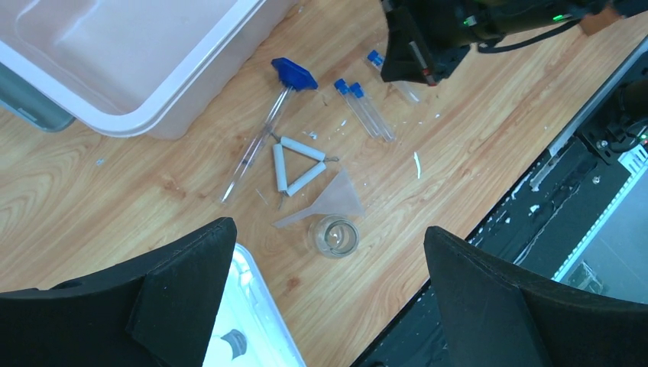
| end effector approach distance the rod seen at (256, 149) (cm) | 19.2 |
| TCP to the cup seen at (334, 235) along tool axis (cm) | 8.4 |
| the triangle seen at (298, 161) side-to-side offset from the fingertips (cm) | 4.0 left |
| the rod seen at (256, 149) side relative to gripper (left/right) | left |
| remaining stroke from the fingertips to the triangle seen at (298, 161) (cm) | 18.9 |
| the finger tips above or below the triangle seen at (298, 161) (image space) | below |
